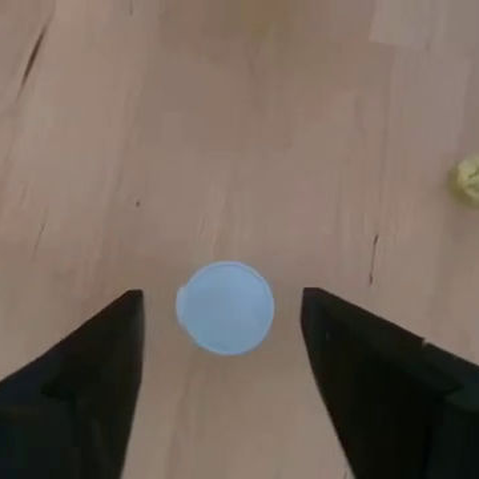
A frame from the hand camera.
How wide must the gripper open to fit around the bottle?
roughly 2.6 cm
What is the distance between the camera and the bottle?
roughly 11.7 cm
